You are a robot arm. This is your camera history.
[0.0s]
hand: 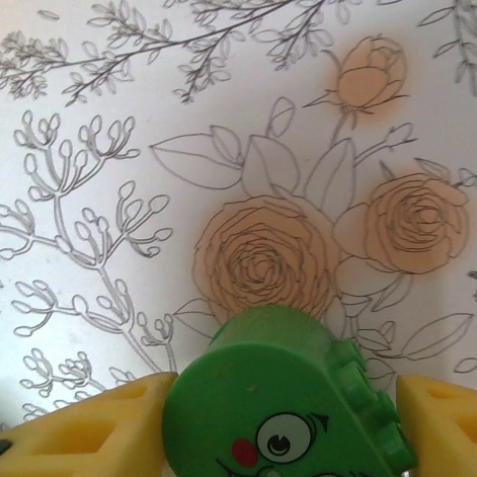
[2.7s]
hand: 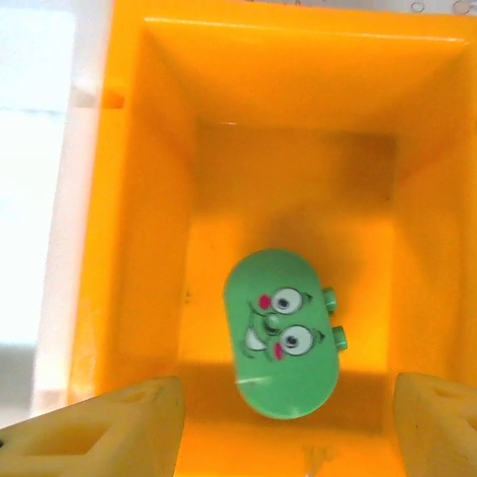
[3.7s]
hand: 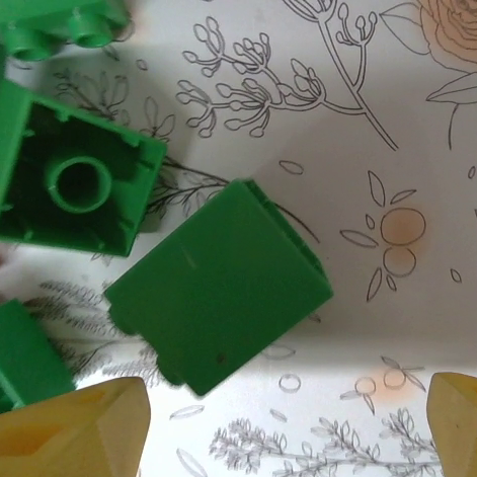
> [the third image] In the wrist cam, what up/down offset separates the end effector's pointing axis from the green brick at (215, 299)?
27 millimetres up
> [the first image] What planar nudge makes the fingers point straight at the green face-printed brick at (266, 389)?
5 millimetres left, 16 millimetres up
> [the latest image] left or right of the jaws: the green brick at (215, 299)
left
